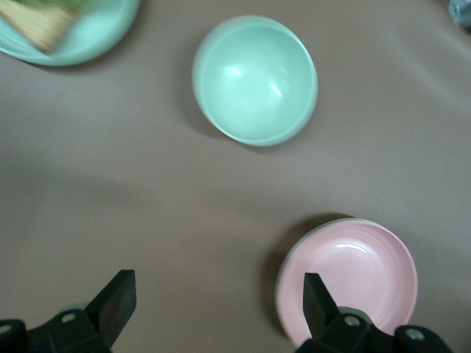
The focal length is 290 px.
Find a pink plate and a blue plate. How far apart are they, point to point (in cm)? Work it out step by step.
Pink plate: pixel (365, 266), depth ≈ 39.7 cm
Blue plate: pixel (104, 23), depth ≈ 32.4 cm
Gap in the image plane ≈ 44.8 cm
Depth gap = 39.7 − 32.4 = 7.3 cm
Straight-line distance = √(gap in the image plane² + depth gap²) = √(44.8² + 7.3²) = 45.4 cm
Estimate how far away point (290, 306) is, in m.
0.38
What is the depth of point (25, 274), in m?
0.35
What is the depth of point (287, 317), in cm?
37.7
